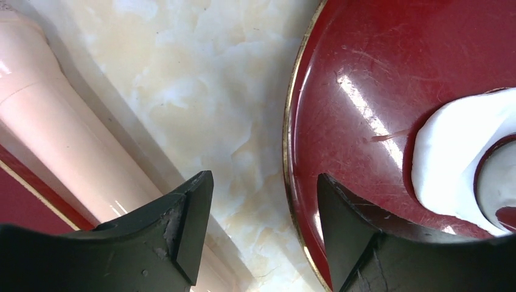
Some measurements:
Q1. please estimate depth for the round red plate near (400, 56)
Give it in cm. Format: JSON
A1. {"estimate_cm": 16.5}

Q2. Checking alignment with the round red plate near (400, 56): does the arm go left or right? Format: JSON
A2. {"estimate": "right"}

